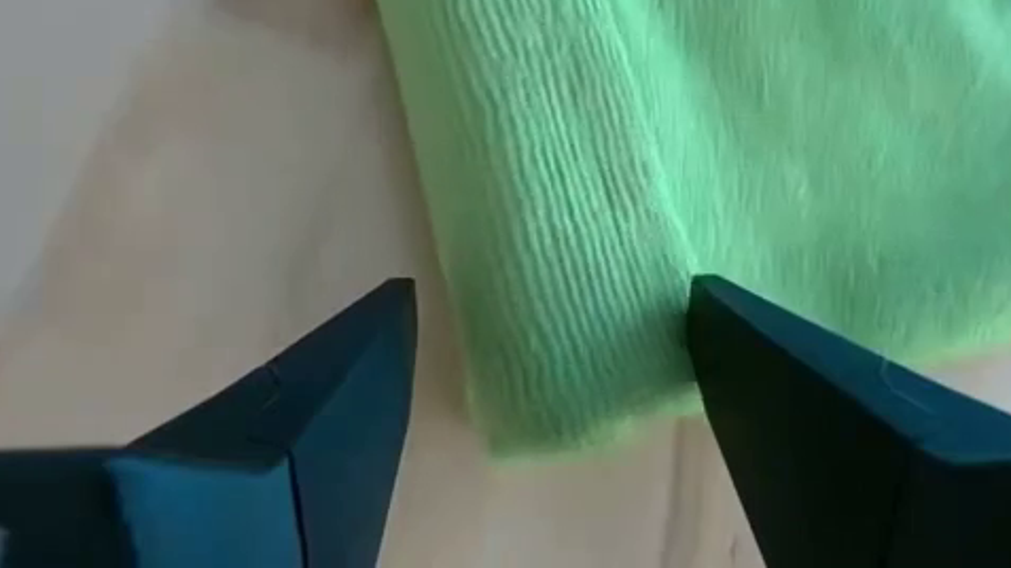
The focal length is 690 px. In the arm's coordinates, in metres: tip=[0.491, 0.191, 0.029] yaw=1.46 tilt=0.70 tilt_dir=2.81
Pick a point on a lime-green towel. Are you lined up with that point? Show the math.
Lime-green towel: at (730, 83)
Going straight down, the gripper lands at: (553, 310)
Error right in the image ≈ 0.047 m
Error up in the image ≈ 0.055 m
Image right, in the arm's axes = (cos(yaw), sin(yaw)) = (cos(1.46), sin(1.46)) = (0.111, 0.994)
Image up, in the arm's axes = (-sin(yaw), cos(yaw)) = (-0.994, 0.111)
Move = error right * image right + error up * image up = 0.047 * (0.111, 0.994) + 0.055 * (-0.994, 0.111) = (-0.049, 0.053) m
Target = tip + move = (0.491, 0.191) + (-0.049, 0.053) = (0.442, 0.244) m
Distance to move = sqrt((-0.049)^2 + 0.053^2) = 0.072 m
Lined up (within 0.02 m)? 0.072 >= 0.02, so no
